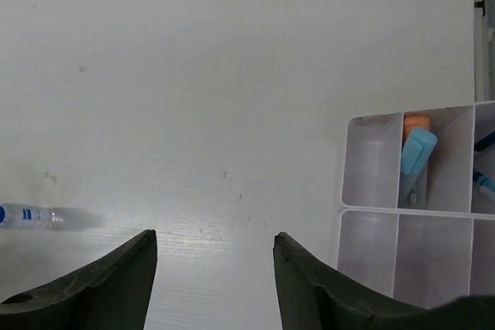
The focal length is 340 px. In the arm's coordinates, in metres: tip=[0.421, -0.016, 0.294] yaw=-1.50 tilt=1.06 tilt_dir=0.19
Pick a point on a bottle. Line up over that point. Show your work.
Bottle: at (6, 214)
Where the gripper would land: (270, 248)
Gap right in the image ≈ -0.299 m
Gap up in the image ≈ 0.038 m
Image right, in the arm's axes = (cos(yaw), sin(yaw)) = (cos(-1.50), sin(-1.50)) = (0.071, -0.997)
Image up, in the arm's axes = (-sin(yaw), cos(yaw)) = (0.997, 0.071)
Move = gap right × image right + gap up × image up = -0.299 × (0.071, -0.997) + 0.038 × (0.997, 0.071) = (0.017, 0.301) m
Target = tip + move = (0.421, -0.016) + (0.017, 0.301) = (0.438, 0.285) m
Distance to move = √(0.017² + 0.301²) = 0.301 m
Lined up before moving (within 0.02 m)? 0.301 ≥ 0.02, so no
